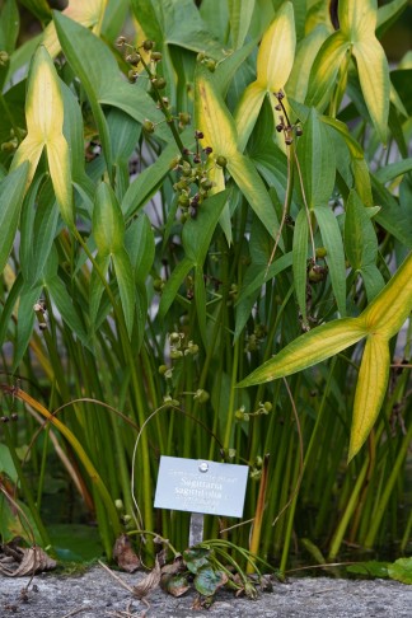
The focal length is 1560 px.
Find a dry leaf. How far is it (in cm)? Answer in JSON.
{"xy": [148, 583], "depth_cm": 175.4}
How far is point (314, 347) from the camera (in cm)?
165.1
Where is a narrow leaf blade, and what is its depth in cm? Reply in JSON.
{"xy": [309, 350], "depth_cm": 165.1}
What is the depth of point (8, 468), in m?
1.83
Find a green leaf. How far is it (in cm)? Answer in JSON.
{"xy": [104, 80], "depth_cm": 187.8}
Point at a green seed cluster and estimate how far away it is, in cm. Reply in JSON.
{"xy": [192, 179], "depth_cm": 170.0}
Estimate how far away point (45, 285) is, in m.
1.80
